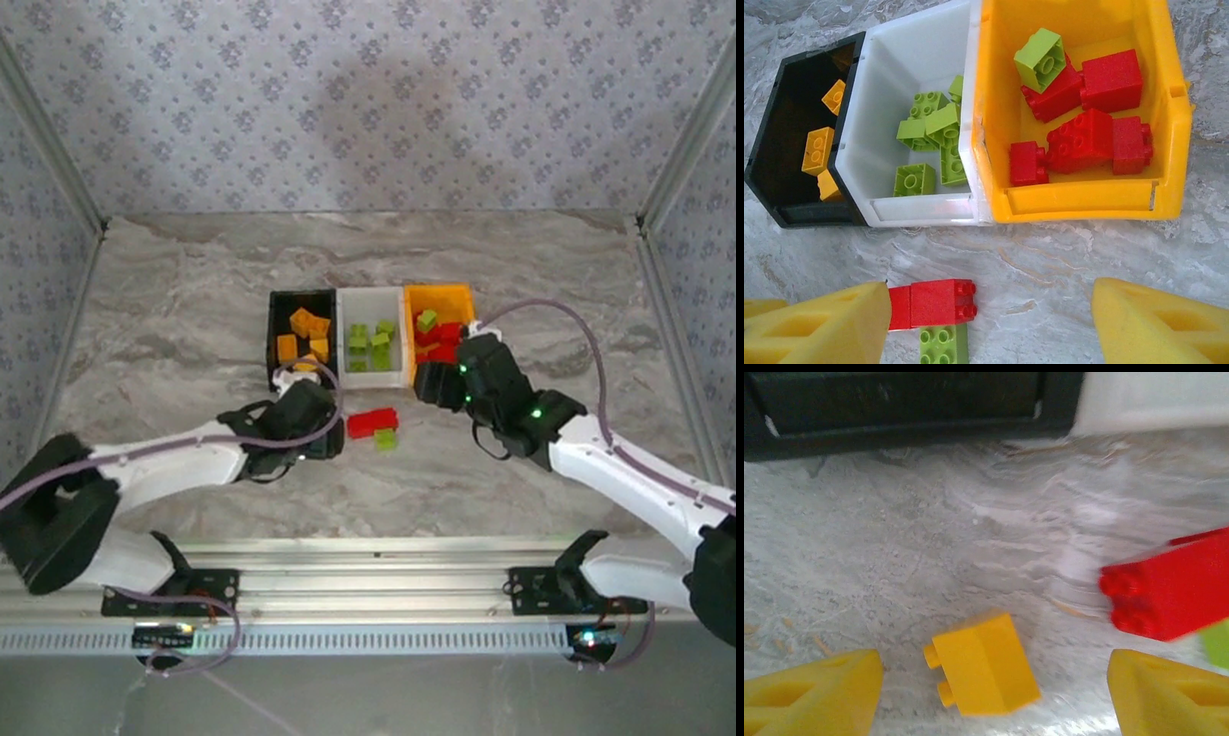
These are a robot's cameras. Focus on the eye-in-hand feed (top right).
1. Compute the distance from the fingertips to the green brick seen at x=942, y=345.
15.5 centimeters
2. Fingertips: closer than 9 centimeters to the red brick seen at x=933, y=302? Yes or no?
no
